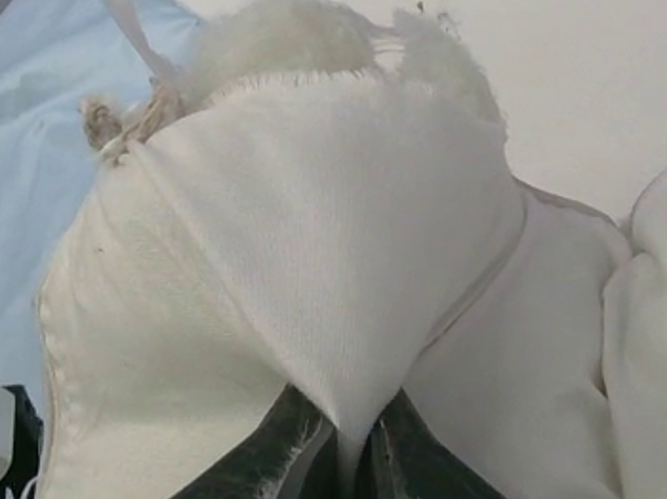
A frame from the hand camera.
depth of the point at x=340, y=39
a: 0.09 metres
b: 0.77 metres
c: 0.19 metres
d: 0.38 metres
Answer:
c
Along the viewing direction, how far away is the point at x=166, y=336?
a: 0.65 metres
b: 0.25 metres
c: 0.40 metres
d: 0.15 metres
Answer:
d
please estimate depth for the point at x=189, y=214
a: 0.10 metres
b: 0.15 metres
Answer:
b
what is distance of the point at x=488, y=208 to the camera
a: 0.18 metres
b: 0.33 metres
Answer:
a
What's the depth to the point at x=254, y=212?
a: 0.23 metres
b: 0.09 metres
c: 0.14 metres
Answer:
c
